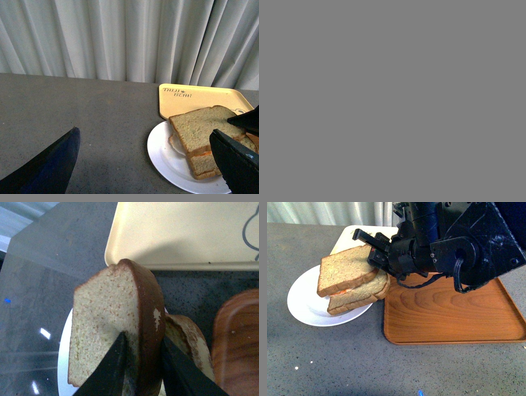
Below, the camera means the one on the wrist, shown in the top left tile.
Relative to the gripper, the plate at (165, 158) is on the right.
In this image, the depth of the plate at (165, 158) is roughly 0.360m.
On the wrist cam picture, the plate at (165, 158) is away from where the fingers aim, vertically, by 0.225m down.
